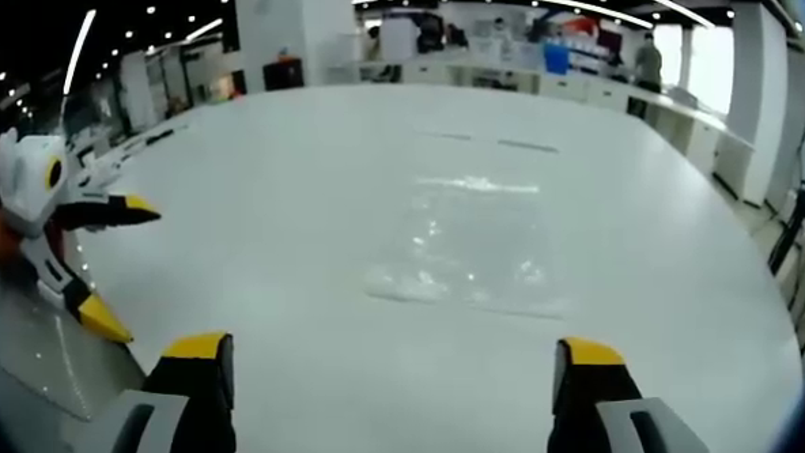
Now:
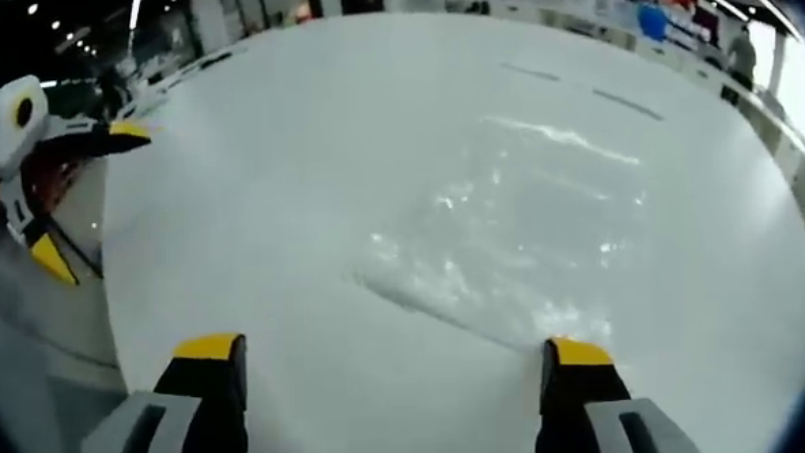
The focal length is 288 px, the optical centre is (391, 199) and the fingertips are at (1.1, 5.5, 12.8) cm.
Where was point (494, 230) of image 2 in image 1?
[443, 263]
